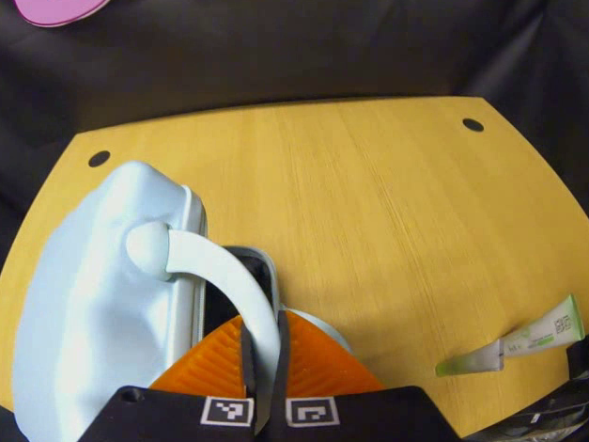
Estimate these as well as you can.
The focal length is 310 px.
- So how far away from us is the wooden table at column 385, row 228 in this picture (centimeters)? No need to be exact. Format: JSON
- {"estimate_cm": 43}
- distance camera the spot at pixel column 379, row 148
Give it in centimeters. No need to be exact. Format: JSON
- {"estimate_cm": 54}
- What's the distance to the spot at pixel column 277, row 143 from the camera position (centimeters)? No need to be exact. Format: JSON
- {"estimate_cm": 55}
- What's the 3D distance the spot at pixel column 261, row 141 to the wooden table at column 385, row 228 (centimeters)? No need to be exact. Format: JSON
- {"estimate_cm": 30}
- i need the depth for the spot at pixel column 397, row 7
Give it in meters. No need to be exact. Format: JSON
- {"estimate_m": 0.43}
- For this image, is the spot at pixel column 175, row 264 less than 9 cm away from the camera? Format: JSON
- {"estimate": false}
